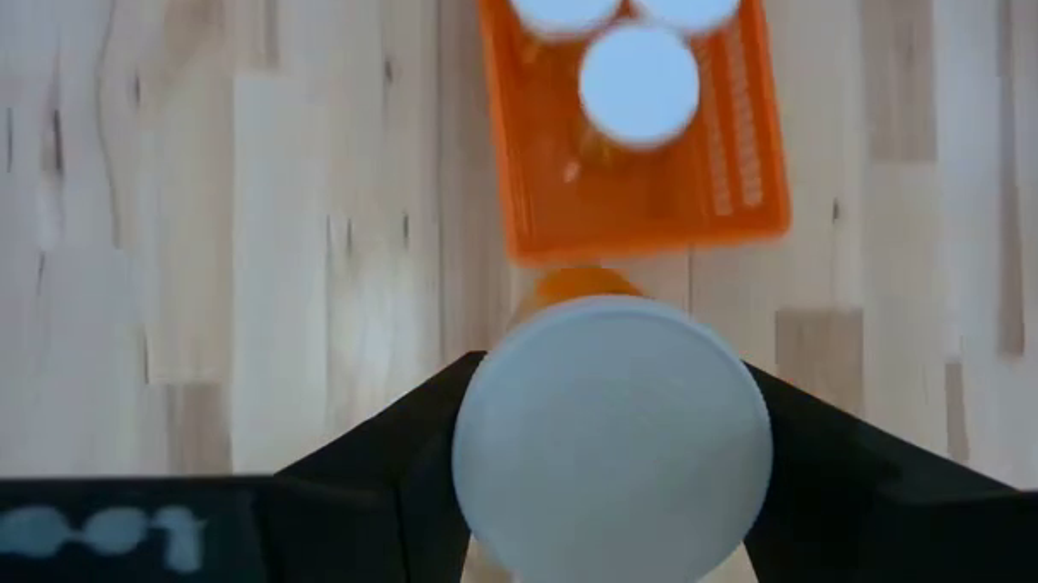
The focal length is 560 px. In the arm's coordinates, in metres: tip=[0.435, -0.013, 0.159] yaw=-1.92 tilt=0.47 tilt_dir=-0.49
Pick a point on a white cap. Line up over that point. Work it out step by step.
White cap: pixel (613, 443)
Going straight down, the gripper lands at: (602, 377)
Gap right in the picture ≈ -0.004 m
Gap up in the picture ≈ -0.007 m
Picture right, in the arm's axes = (cos(yaw), sin(yaw)) = (cos(-1.92), sin(-1.92)) = (-0.342, -0.940)
Picture up, in the arm's axes = (-sin(yaw), cos(yaw)) = (0.940, -0.342)
Move = gap right · picture right + gap up · picture up = -0.004 · (-0.342, -0.940) + (-0.007) · (0.940, -0.342) = (-0.005, 0.006) m
Target = tip + move = (0.435, -0.013) + (-0.005, 0.006) = (0.430, -0.007) m
Distance to move = √((-0.005)² + 0.006²) = 0.008 m
Lined up already (within 0.02 m)? 0.008 < 0.02, so yes
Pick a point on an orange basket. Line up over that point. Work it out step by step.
Orange basket: pixel (602, 200)
Going straight down, the gripper lands at: (602, 377)
Gap right in the picture ≈ 0.025 m
Gap up in the picture ≈ 0.077 m
Picture right, in the arm's axes = (cos(yaw), sin(yaw)) = (cos(-1.92), sin(-1.92)) = (-0.342, -0.940)
Picture up, in the arm's axes = (-sin(yaw), cos(yaw)) = (0.940, -0.342)
Move = gap right · picture right + gap up · picture up = 0.025 · (-0.342, -0.940) + 0.077 · (0.940, -0.342) = (0.064, -0.050) m
Target = tip + move = (0.435, -0.013) + (0.064, -0.050) = (0.499, -0.063) m
Distance to move = √(0.064² + (-0.050)²) = 0.081 m
Lined up already (within 0.02 m)? 0.081 ≥ 0.02, so no
